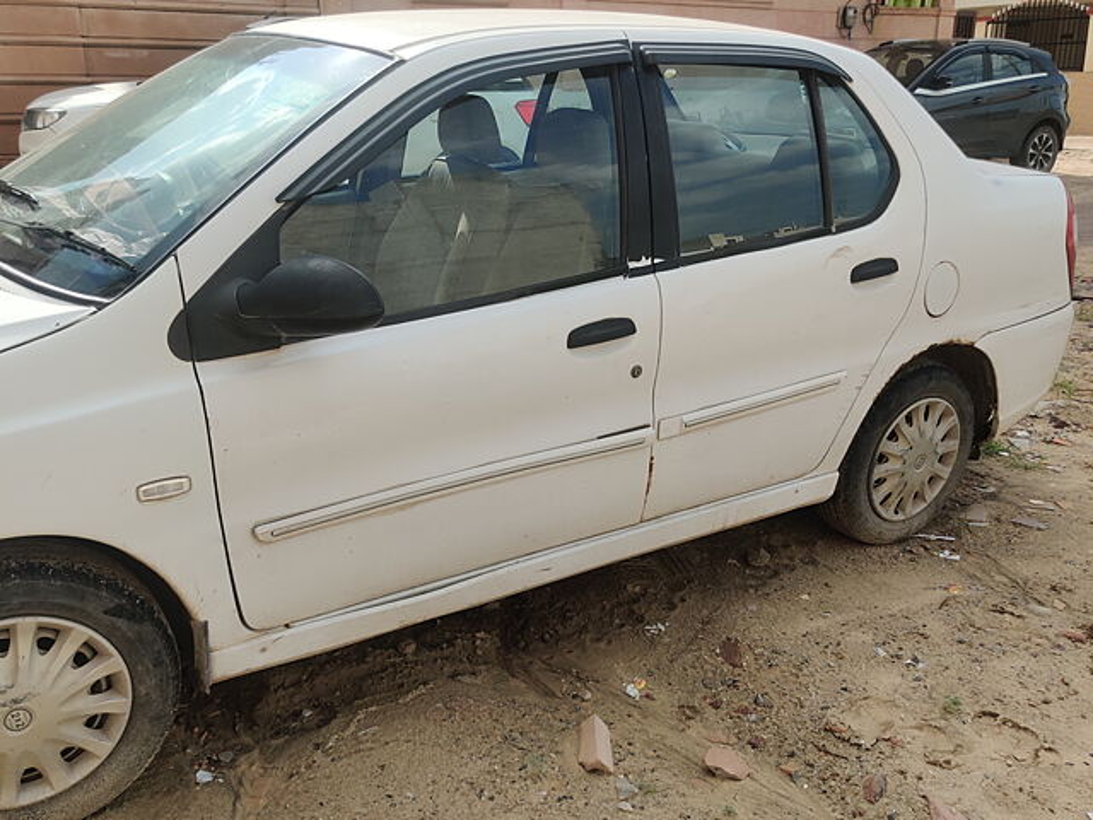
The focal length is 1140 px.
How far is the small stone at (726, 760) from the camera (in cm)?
297.3
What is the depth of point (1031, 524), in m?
4.47
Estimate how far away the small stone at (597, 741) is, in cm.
299.0
